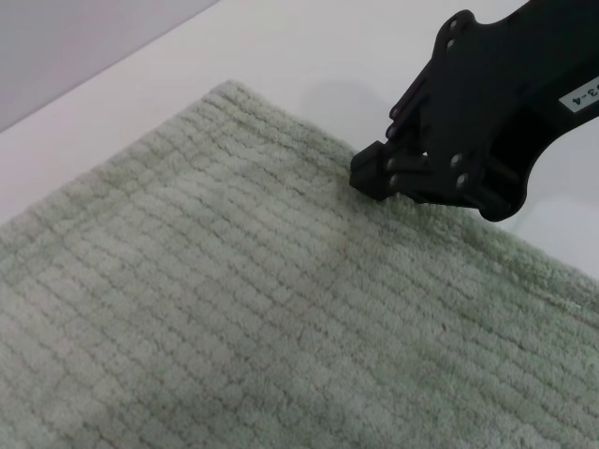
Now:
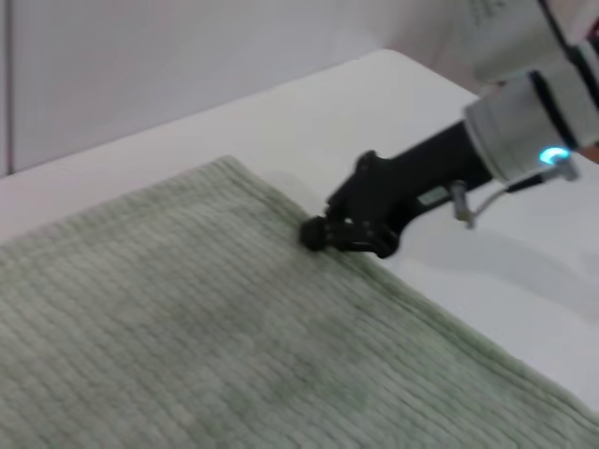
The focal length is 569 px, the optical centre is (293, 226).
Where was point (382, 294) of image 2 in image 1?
[505, 281]
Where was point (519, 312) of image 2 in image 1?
out of view
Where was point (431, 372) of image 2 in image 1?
out of view
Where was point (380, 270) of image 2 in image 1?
[496, 235]
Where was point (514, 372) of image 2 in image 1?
out of view
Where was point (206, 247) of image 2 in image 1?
[197, 250]
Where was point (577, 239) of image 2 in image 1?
out of view
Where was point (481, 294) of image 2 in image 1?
out of view
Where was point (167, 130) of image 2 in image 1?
[143, 56]
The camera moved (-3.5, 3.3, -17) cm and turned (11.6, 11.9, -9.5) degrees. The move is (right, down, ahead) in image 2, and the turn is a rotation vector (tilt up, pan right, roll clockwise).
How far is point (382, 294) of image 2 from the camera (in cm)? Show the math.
Match in image 1: (505, 281)
Lens distortion: small
Corrected for the turn = (505, 281) rotated by (-11.6, -11.9, 9.5) degrees = (364, 420)
Parallax in y = 420 − 294 = 126 px
Pixels from centre = 420 − 226 = 194 px
Depth = (focal length × move down − pixels from centre × move ahead) ÷ parallax = (569 × 3.3 − 194 × (-17)) ÷ 126 = (1877.7 − (-3298)) ÷ 126 = 5175.7 ÷ 126 = 41.1 cm
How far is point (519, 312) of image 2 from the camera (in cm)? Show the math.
Match in image 1: out of view, so can't triangulate
Depth by eye ≈ 43.9 cm
